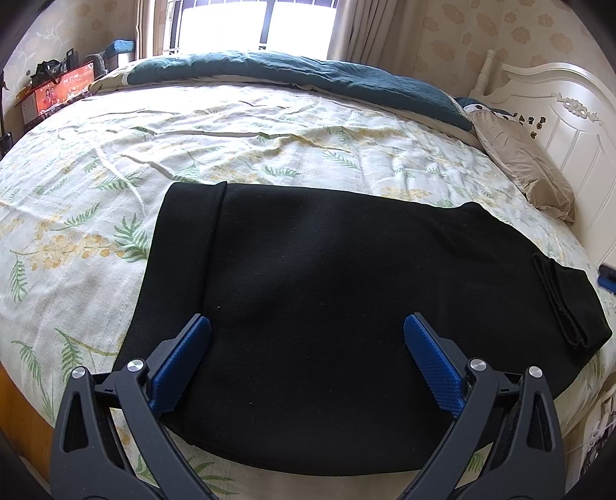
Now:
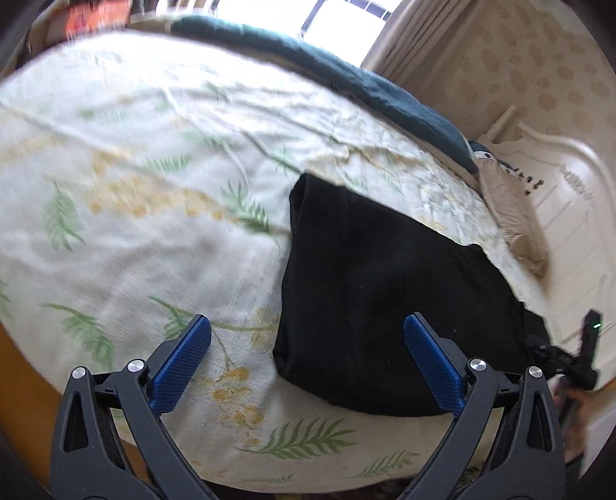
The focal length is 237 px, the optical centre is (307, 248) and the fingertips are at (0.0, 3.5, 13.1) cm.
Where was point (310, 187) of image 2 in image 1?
[166, 197]
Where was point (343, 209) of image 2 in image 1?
[208, 209]
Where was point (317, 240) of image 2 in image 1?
[166, 254]
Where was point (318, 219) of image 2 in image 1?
[167, 229]
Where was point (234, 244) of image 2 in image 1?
[113, 275]
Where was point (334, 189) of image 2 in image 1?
[204, 190]
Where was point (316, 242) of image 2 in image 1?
[165, 256]
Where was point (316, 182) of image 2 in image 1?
[179, 189]
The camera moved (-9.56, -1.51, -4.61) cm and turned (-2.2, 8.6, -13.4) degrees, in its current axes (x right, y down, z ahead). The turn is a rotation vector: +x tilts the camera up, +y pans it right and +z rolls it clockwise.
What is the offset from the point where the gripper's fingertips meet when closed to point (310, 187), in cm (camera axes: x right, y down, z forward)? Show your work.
Same point in image 1: (166, 197)
Lens distortion: too large to triangulate
Depth by eye ≈ 15.9 cm
Right of the camera = (x − centre x) × depth / focal length = (310 − 307) × 15.9 / 237 = 0.2 cm
Down from the camera = (y − centre y) × depth / focal length = (187 − 248) × 15.9 / 237 = -4.1 cm
From the fingertips = (right, down, depth) − fingertips = (0.2, -4.1, 15.9) − (0.0, 3.5, 13.1) = (0.2, -7.6, 2.8) cm
Would the fingertips close on that exact spot? no
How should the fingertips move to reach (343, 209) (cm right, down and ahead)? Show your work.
Same point in image 1: (208, 209)
Lens distortion: small
Without the rotation = (208, 209) rotated by (2.2, -8.6, 13.4) degrees = (177, 168)
Parallax in x = 177 − 343 = -166 px
Pixels from centre = 177 − 307 = -130 px
Depth = (focal length × move right − pixels from centre × move ahead) / parallax = (237 × (-9.56) − (-130) × (-4.61)) / (-166) = (-2265.72 − 599.3) / (-166) = -2865.02 / (-166) = 17.3 cm
Right of the camera ≈ 2.6 cm
Down from the camera ≈ -3.0 cm
From the fingertips = (right, down, depth) − fingertips = (2.6, -3.0, 17.3) − (0.0, 3.5, 13.1) = (2.6, -6.5, 4.2) cm
Would the fingertips close on that exact spot? no
